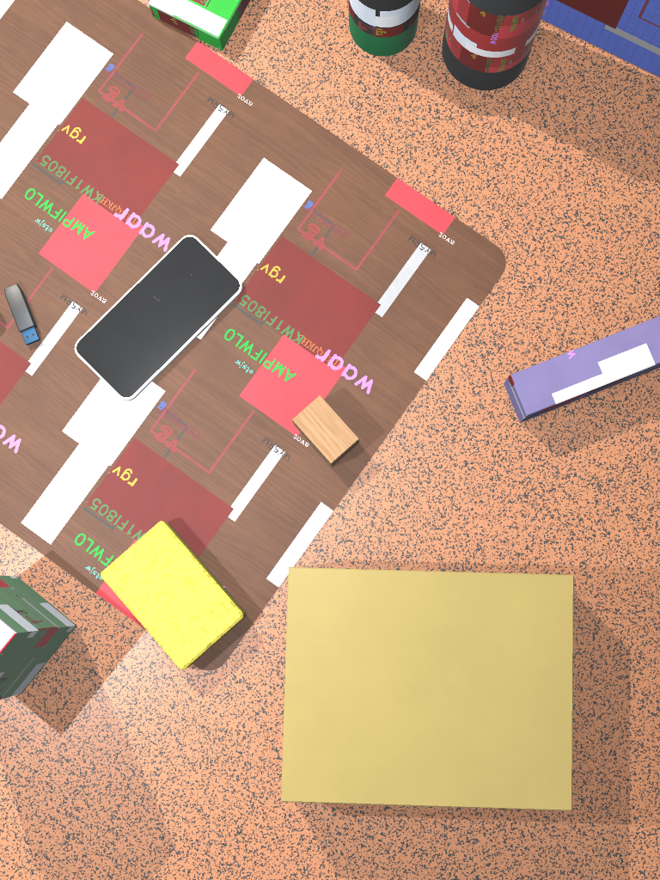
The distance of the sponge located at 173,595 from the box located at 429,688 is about twenty-two centimetres.
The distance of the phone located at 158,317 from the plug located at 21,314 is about twelve centimetres.
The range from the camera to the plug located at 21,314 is one hundred thirteen centimetres.
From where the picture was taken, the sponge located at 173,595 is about one hundred eight centimetres away.
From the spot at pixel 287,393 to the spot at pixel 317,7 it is thirty-four centimetres.
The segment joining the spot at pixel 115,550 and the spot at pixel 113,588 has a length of four centimetres.
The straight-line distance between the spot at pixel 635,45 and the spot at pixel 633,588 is sixty centimetres.
